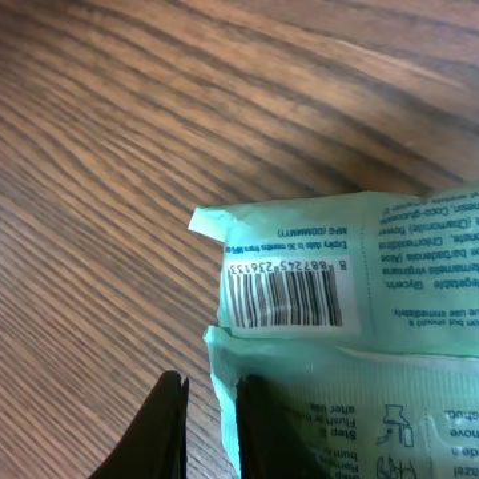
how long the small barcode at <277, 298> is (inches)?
1 inch.
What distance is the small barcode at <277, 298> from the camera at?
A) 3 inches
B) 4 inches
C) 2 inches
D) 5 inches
B
